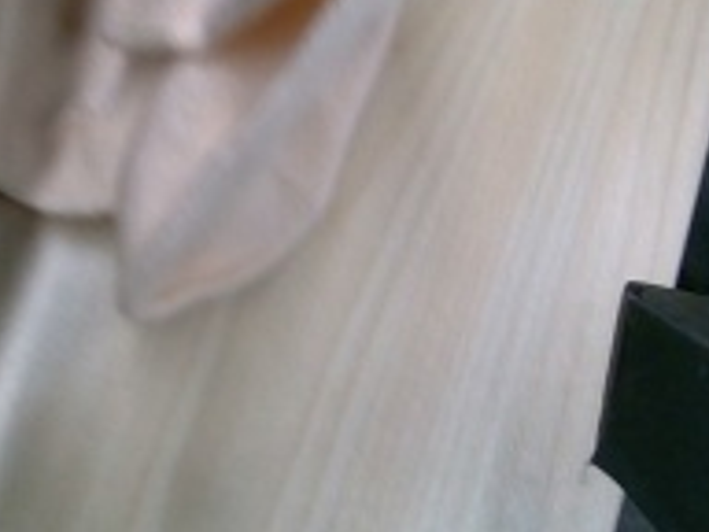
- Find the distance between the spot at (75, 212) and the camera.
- Somewhere near 0.136 metres.
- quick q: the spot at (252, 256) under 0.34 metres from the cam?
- yep
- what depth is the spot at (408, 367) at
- It's roughly 0.151 metres from the lens.
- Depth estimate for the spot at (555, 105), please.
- Its depth is about 0.174 metres.
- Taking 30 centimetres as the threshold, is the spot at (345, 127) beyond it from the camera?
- nope
